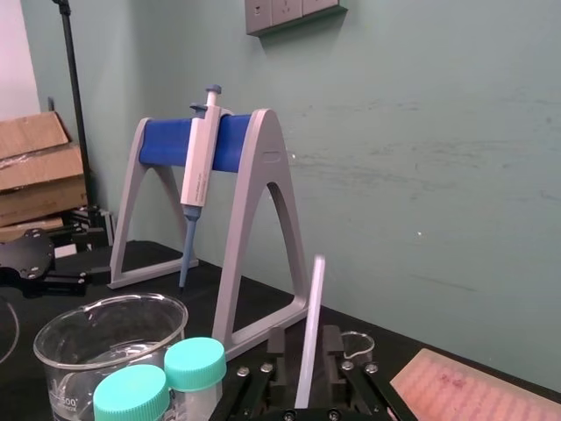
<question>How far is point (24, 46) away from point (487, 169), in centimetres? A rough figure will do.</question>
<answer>253</answer>
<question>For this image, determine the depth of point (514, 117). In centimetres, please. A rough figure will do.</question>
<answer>53</answer>
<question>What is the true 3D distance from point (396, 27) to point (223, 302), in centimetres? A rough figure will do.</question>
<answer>57</answer>
